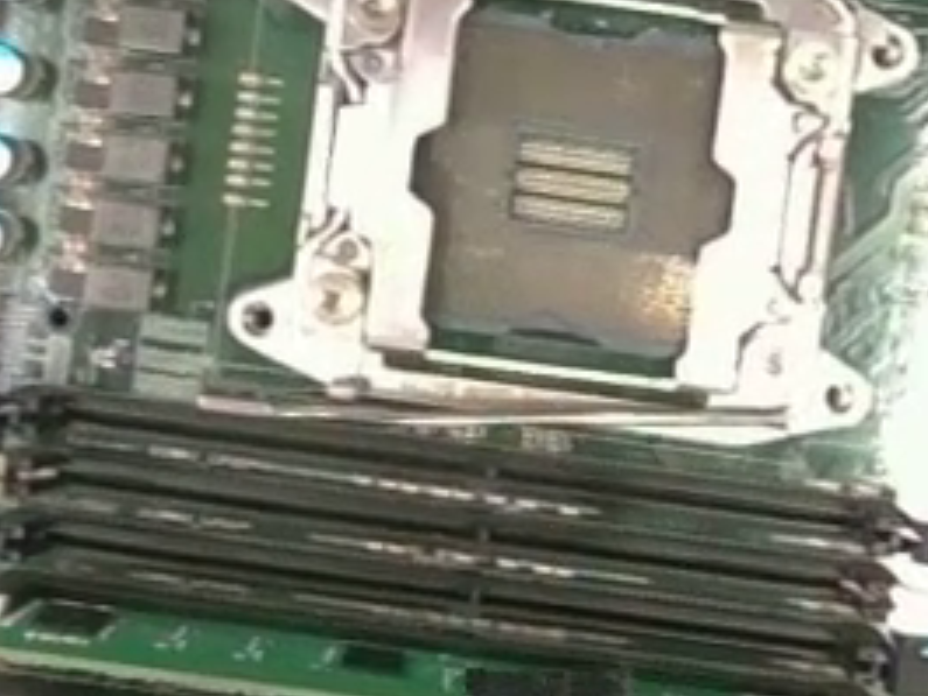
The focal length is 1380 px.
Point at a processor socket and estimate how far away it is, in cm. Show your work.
Pixel: (576, 152)
Opposite edges: (308, 158), (838, 200)
Size in the image = √((838 − 308)² + (200 − 158)²) = 532 px
True size ≈ 8.4 cm
Distance = focal length × true size / size in the image = 1380 × 8.4 / 532 = 21.8 cm
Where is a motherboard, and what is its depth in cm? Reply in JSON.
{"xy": [390, 145], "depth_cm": 21.5}
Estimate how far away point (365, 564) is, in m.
0.221
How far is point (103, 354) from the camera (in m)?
0.224
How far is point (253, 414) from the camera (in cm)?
22.3
